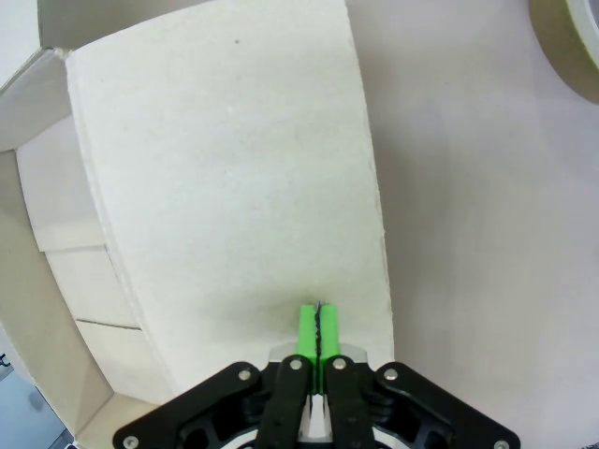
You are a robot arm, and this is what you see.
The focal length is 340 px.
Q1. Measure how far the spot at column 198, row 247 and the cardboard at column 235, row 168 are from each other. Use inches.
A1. About 1.4 inches, straight-line.

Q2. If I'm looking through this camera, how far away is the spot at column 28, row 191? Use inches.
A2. 11.1 inches or so.

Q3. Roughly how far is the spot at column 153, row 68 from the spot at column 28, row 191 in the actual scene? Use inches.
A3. roughly 12.0 inches

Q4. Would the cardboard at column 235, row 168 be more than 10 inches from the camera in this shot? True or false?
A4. false

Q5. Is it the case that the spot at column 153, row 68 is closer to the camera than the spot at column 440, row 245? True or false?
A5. true

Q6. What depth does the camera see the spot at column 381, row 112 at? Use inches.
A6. It's roughly 7.3 inches from the lens.

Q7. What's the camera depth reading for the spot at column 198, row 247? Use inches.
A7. About 5.0 inches from the camera.

